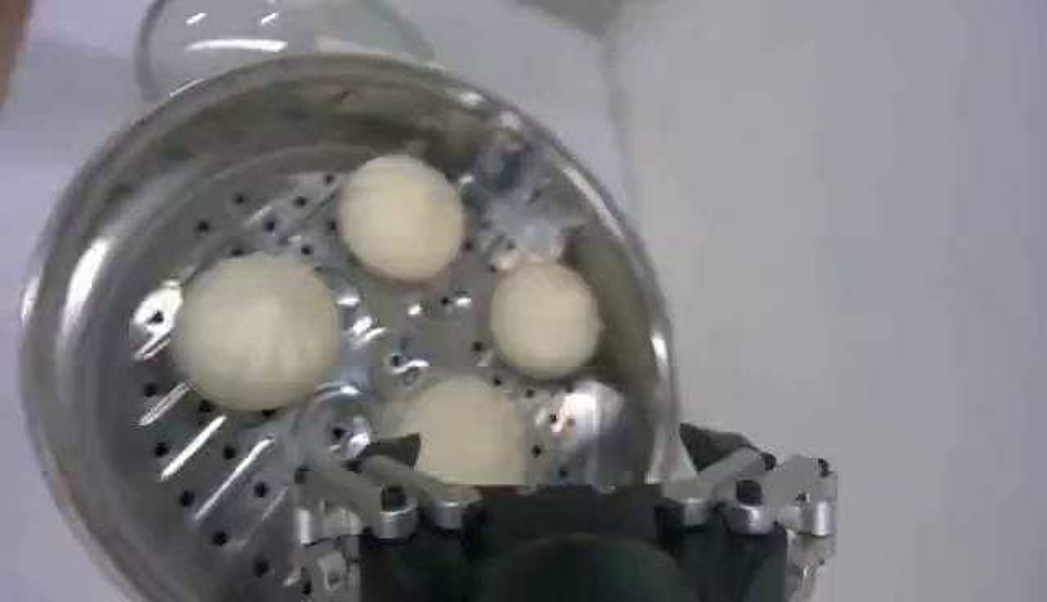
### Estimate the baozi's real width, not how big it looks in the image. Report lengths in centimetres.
7.2 cm.

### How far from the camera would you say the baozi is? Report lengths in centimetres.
30.2 cm.

